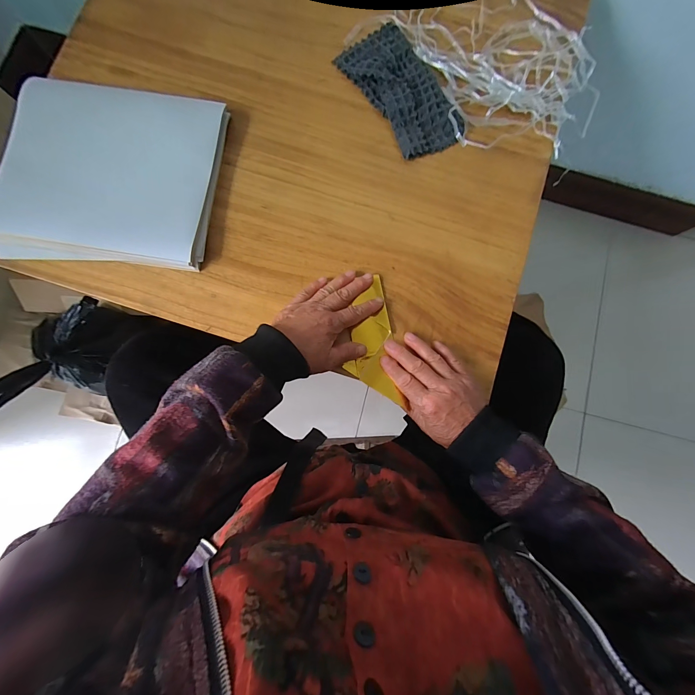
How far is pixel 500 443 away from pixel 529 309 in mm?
699

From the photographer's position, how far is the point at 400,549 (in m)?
0.218

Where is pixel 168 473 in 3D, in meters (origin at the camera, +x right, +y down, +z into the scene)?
(-0.138, 0.097, 0.237)

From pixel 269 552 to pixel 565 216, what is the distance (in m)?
1.252

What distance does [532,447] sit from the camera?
0.987ft

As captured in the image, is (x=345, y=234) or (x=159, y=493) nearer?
(x=159, y=493)

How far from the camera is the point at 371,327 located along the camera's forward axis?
1.236 ft

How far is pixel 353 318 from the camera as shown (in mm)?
351

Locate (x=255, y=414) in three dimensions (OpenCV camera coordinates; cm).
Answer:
(-8.8, 6.3, 29.1)

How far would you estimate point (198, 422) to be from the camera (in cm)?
25.9

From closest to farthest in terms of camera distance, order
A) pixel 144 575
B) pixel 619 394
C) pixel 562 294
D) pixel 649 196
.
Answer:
pixel 144 575 < pixel 649 196 < pixel 562 294 < pixel 619 394

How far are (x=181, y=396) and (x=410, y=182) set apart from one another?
1.225 ft

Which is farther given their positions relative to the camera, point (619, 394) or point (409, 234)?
point (619, 394)

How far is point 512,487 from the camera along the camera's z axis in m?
0.284

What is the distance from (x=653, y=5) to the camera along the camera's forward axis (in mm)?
615

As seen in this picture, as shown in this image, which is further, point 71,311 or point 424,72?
point 71,311

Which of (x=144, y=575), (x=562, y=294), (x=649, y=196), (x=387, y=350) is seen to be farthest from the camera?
(x=562, y=294)

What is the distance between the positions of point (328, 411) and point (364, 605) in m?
0.653

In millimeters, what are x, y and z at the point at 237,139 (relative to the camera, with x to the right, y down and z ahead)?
(-145, -274, 403)

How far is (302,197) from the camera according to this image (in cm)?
39.6

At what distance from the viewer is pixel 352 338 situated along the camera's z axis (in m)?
0.378

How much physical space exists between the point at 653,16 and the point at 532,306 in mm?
616

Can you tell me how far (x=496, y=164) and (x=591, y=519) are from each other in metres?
0.425
